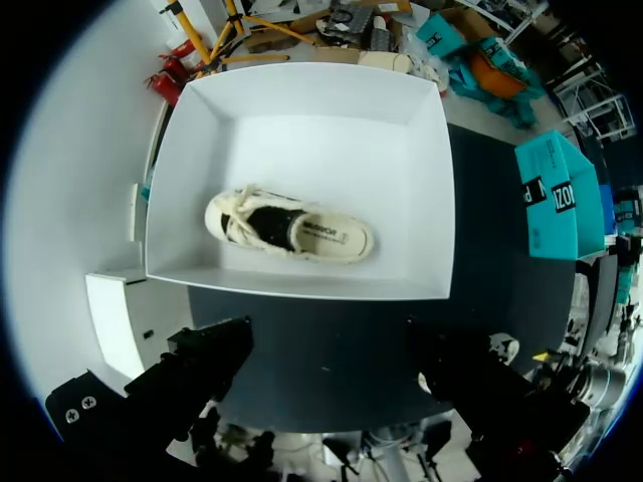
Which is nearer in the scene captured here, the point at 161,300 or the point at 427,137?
the point at 427,137

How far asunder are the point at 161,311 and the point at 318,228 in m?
0.763

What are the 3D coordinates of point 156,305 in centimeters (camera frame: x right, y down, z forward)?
(-68.3, 23.4, 61.8)

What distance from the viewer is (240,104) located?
293 millimetres

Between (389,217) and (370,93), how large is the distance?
20.7 centimetres

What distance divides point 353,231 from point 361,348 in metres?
0.210

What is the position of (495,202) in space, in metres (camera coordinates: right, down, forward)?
(0.367, -0.097, 0.349)

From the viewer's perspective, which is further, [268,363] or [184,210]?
[268,363]

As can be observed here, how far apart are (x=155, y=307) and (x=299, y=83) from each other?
891mm

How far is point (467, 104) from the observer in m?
0.535

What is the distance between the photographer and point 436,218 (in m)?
0.244

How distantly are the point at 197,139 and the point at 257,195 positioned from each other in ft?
0.540

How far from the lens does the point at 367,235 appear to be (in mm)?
315

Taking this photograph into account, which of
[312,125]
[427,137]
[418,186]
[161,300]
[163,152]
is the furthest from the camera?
[161,300]

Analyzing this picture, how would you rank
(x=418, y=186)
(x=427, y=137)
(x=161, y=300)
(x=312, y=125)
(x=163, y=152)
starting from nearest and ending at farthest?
1. (x=163, y=152)
2. (x=427, y=137)
3. (x=418, y=186)
4. (x=312, y=125)
5. (x=161, y=300)

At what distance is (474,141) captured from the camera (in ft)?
1.135

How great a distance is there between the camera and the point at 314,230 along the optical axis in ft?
1.052

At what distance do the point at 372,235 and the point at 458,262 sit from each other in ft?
0.623

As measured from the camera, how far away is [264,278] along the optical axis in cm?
28.6

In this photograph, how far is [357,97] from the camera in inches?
10.85

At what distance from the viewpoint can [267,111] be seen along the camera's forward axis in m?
0.325

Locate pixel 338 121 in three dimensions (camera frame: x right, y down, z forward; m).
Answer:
(0.019, -0.230, 0.340)
